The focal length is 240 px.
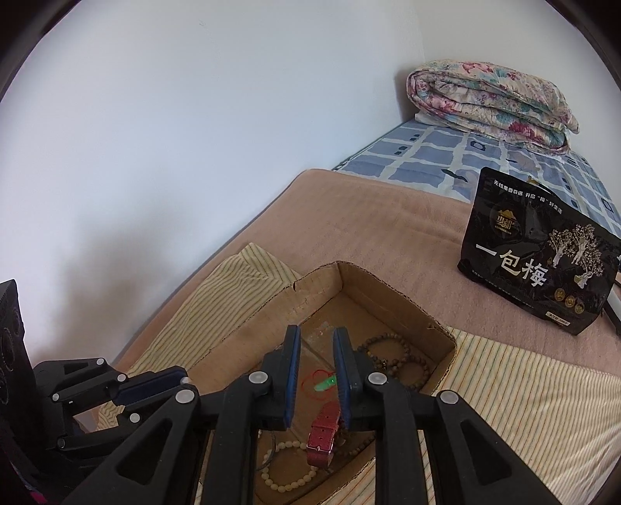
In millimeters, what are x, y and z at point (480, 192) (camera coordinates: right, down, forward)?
(203, -93, 226)

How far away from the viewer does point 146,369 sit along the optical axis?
29.5 cm

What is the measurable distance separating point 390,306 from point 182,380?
209 mm

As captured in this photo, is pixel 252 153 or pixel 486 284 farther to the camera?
pixel 252 153

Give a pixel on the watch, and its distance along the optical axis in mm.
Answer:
(322, 437), 155 mm

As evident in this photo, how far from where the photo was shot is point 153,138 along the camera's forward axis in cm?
27.0

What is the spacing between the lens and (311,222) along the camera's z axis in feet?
1.436

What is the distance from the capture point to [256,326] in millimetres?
249

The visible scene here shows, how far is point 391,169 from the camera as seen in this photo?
1.806 feet

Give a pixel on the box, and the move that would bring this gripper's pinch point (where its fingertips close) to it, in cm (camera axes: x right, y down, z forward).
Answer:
[446, 334], offset (11.9, 2.1, 5.5)

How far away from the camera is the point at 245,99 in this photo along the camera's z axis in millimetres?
359

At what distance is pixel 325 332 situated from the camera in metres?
0.274

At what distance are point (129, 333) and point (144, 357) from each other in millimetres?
87

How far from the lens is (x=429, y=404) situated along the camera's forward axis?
67 mm

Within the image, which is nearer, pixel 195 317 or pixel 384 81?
pixel 195 317

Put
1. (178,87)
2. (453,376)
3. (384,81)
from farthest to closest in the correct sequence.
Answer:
(384,81) → (178,87) → (453,376)

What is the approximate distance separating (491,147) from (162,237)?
3.244 ft

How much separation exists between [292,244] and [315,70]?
45.1 cm

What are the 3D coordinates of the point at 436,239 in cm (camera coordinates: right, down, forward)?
(19.8, -4.8, 34.5)

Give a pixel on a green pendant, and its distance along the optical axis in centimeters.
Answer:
(325, 385), 23.5 centimeters
